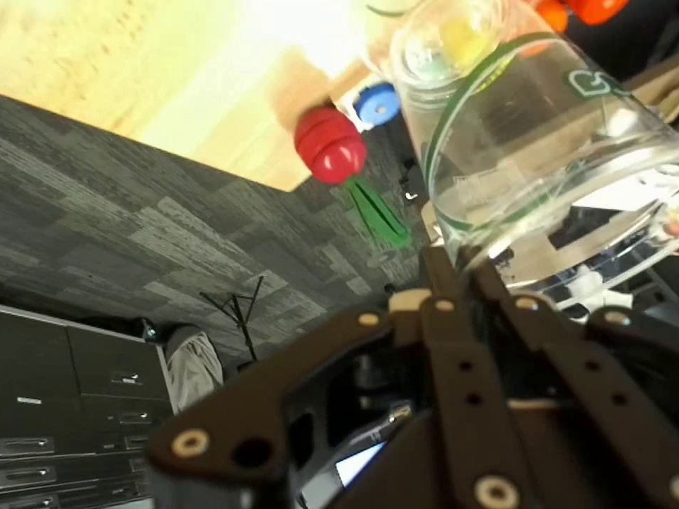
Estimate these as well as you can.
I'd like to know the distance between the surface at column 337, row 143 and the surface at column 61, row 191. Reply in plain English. Somewhere around 4.3 ft.
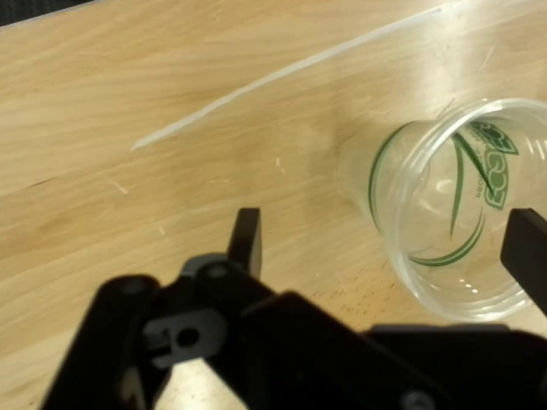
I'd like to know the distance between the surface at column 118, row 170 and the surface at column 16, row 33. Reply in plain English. Somewhere around 0.3 ft.
